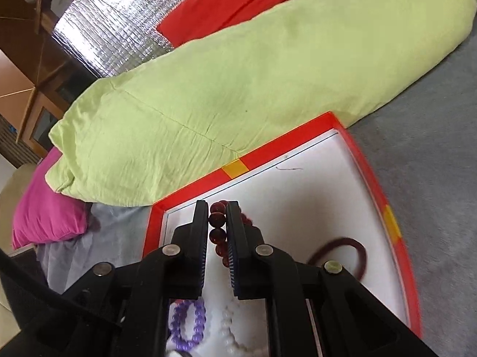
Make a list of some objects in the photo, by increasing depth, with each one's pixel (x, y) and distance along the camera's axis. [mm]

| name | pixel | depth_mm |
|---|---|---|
| dark brown hair tie | [329, 247] | 146 |
| magenta pillow | [42, 215] | 472 |

